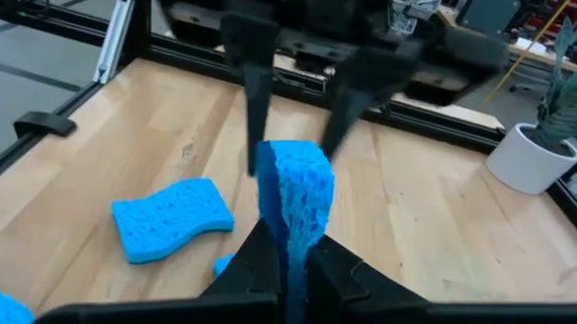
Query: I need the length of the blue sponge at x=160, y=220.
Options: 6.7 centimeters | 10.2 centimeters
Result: 10.2 centimeters
